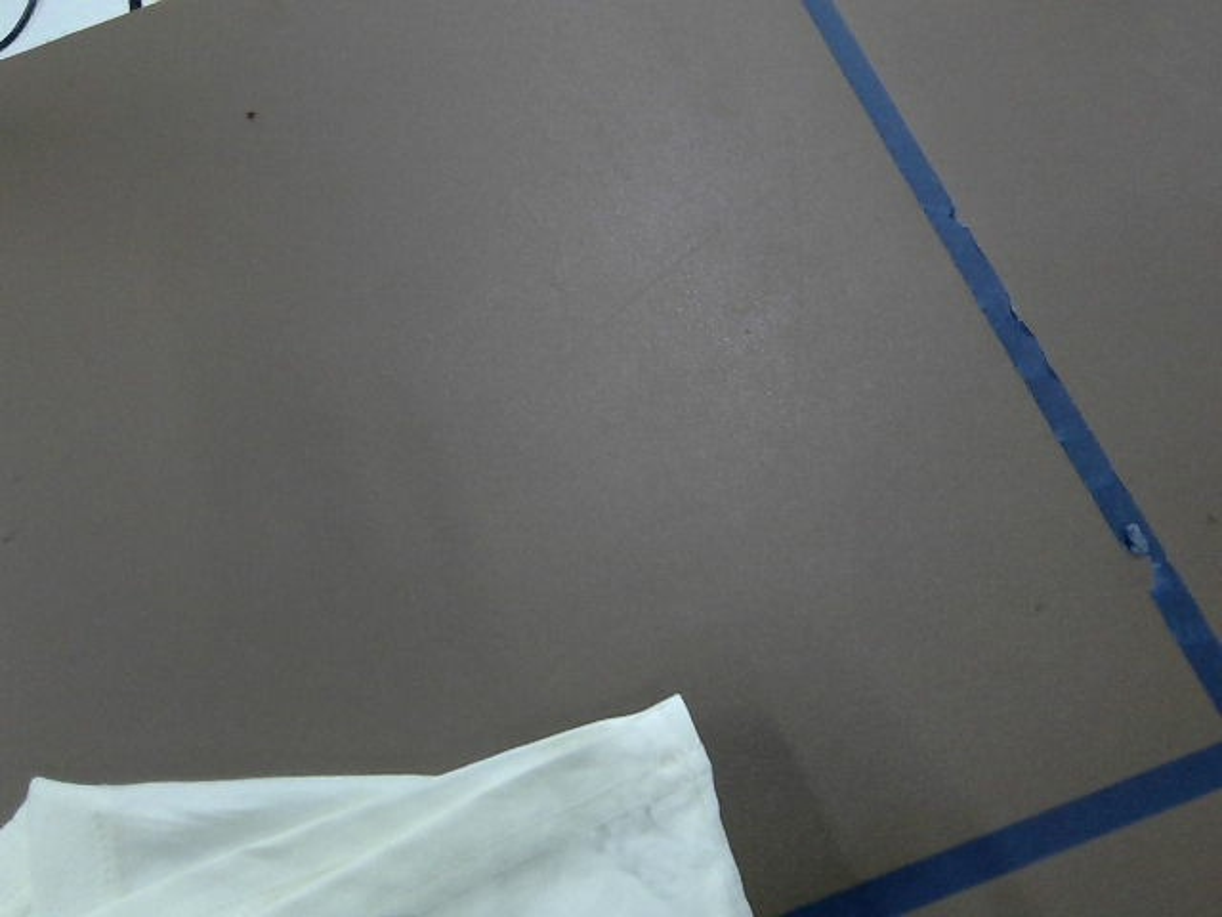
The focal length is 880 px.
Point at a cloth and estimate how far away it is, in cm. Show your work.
Location: (592, 820)
Edge pixels: (21, 807), (716, 807)
Apparent size = 716 - 21 = 695 px
Actual size ≈ 20.3 cm
Depth = focal length · actual size / apparent size = 880 · 20.3 / 695 = 25.7 cm
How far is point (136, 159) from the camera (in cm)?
34.1
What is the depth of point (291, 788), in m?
0.251
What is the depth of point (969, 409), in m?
0.267
